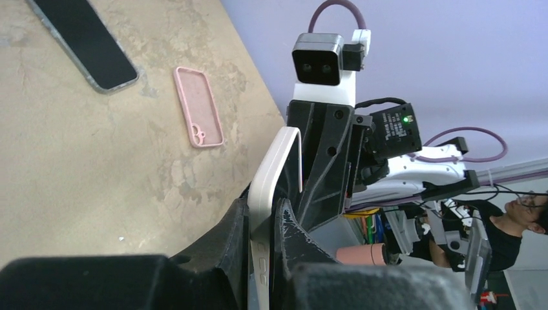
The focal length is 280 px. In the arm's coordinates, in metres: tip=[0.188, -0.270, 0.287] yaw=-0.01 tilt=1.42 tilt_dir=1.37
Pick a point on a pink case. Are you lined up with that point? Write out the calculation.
Pink case: at (206, 137)
Spot straight below the gripper: (68, 256)
Error right in the image ≈ 0.156 m
Error up in the image ≈ 0.233 m
Image right, in the arm's axes = (cos(yaw), sin(yaw)) = (cos(-0.01), sin(-0.01)) = (1.000, -0.010)
Image up, in the arm's axes = (-sin(yaw), cos(yaw)) = (0.010, 1.000)
Move = error right × image right + error up × image up = 0.156 × (1.000, -0.010) + 0.233 × (0.010, 1.000) = (0.158, 0.231) m
Target = tip + move = (0.188, -0.270) + (0.158, 0.231) = (0.346, -0.039) m
Length of the move = √(0.158² + 0.231²) = 0.280 m
Lined up (within 0.02 m)? 0.280 ≥ 0.02, so no
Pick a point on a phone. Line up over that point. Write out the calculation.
Phone: at (69, 17)
Spot straight below the gripper: (68, 256)
Error right in the image ≈ -0.095 m
Error up in the image ≈ 0.285 m
Image right, in the arm's axes = (cos(yaw), sin(yaw)) = (cos(-0.01), sin(-0.01)) = (1.000, -0.010)
Image up, in the arm's axes = (-sin(yaw), cos(yaw)) = (0.010, 1.000)
Move = error right × image right + error up × image up = -0.095 × (1.000, -0.010) + 0.285 × (0.010, 1.000) = (-0.092, 0.286) m
Target = tip + move = (0.188, -0.270) + (-0.092, 0.286) = (0.096, 0.016) m
Length of the move = √((-0.092)² + 0.286²) = 0.300 m
Lined up before the move (within 0.02 m)? 0.300 ≥ 0.02, so no
